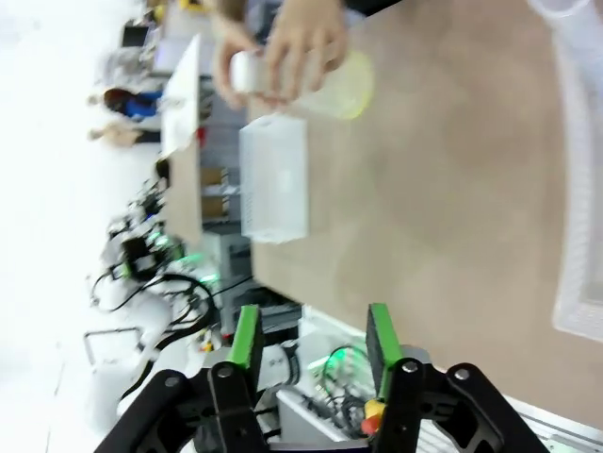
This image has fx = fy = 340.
The distance from the worktop at (452, 189) to point (284, 281) is 55 centimetres.
The distance from point (69, 230) to point (271, 26) is 378 centimetres.
The distance from point (27, 179) to point (79, 78) is 160 centimetres.
The distance from point (548, 66) to point (394, 82) is 27 centimetres.
